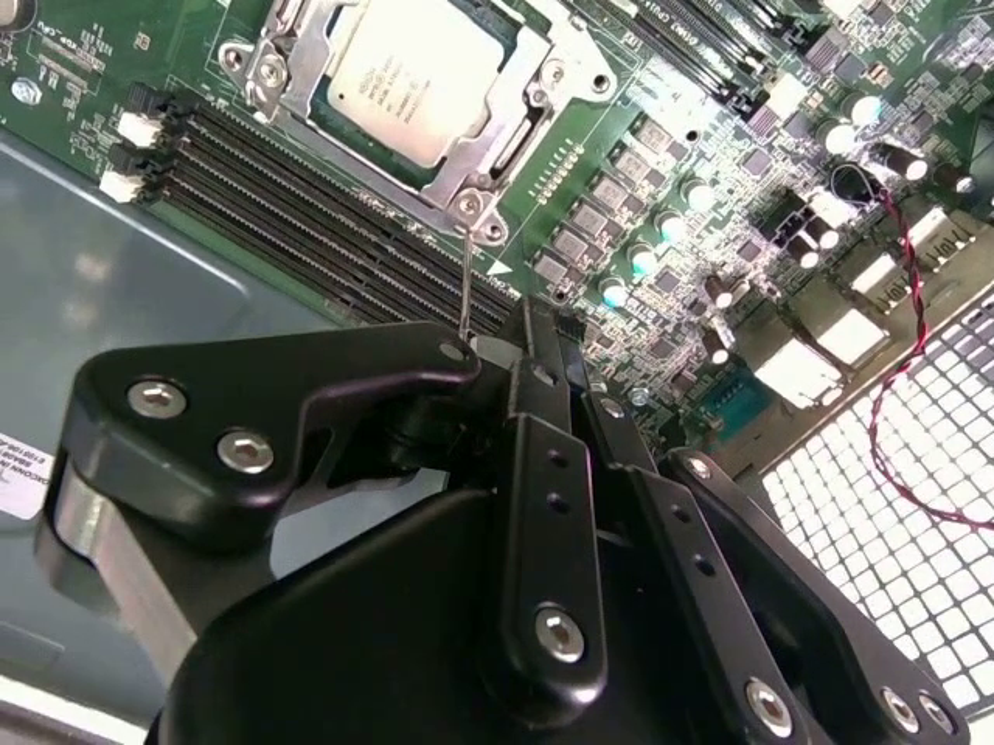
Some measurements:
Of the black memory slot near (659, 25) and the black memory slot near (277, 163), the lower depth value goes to the black memory slot near (659, 25).
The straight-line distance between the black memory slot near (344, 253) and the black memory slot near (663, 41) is 11.9 cm.
